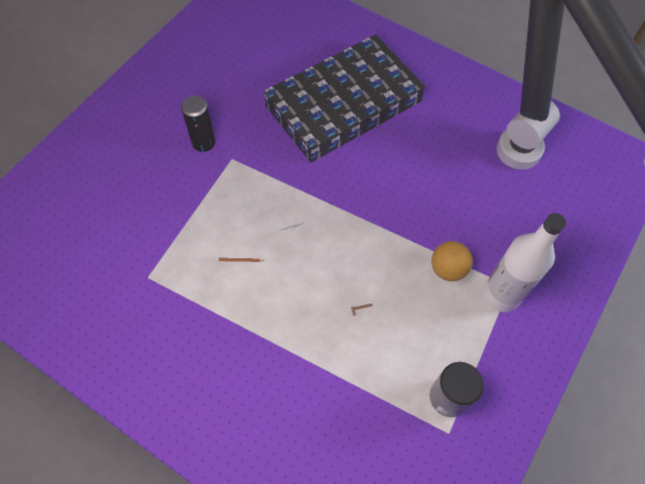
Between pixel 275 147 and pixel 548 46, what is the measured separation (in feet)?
1.947

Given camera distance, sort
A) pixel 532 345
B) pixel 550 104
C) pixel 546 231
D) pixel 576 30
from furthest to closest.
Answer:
pixel 576 30 → pixel 550 104 → pixel 532 345 → pixel 546 231

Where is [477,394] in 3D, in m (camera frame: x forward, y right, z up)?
(1.017, 0.257, -0.253)

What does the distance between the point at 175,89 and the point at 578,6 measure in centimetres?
88.3

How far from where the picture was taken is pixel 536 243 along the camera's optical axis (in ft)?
3.270

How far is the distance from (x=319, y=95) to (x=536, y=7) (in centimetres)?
49.5

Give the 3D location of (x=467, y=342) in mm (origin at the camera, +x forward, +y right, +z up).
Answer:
(1171, 277, -192)

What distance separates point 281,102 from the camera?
1.354m

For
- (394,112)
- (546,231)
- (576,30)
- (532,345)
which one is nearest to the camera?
(546,231)

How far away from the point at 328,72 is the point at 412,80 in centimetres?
19.3

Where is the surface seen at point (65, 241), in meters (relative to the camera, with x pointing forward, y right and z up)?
(1.254, -0.527, 0.001)

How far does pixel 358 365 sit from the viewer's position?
114.7 cm

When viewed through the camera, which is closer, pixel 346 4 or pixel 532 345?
pixel 532 345

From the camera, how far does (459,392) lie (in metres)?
1.018

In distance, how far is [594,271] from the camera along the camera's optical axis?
4.078 feet

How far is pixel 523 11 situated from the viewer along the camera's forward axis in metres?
2.613

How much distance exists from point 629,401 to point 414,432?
3.635 ft

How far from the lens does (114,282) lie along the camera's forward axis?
1.215m

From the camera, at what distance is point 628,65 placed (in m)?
0.986

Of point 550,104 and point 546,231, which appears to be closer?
point 546,231

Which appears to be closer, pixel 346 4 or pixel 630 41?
pixel 630 41

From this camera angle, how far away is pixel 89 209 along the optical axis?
128.9 cm

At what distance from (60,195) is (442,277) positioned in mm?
817
